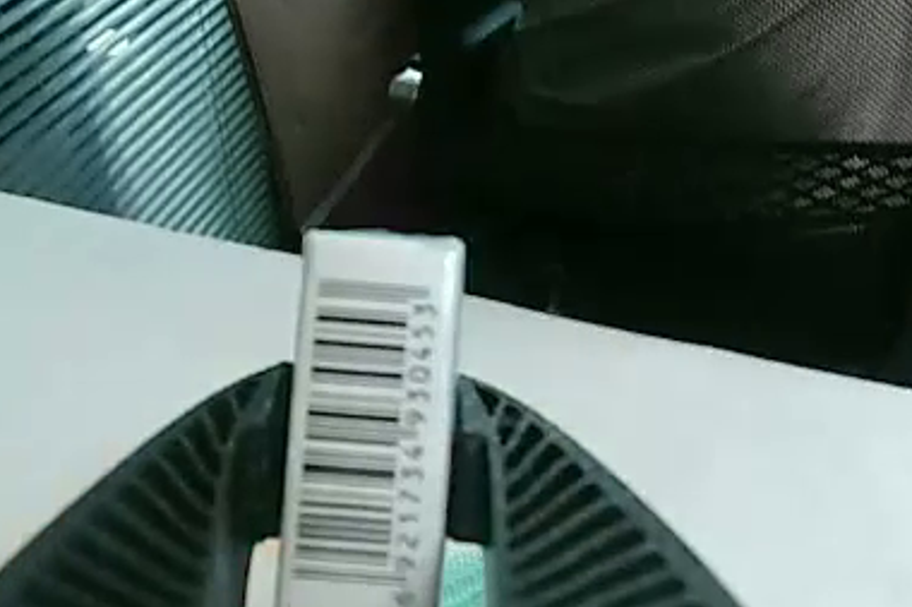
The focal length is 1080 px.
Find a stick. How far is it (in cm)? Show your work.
Position in the image: (361, 464)
Endpoints: (282, 522), (445, 536)
Span in the image = √((445 − 282)² + (536 − 522)²) = 164 px
True span ≈ 1.8 cm
Distance = focal length × true span / span in the image = 1080 × 1.8 / 164 = 11.9 cm
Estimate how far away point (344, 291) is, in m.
0.124
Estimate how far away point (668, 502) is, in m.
0.493
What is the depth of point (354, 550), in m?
0.119
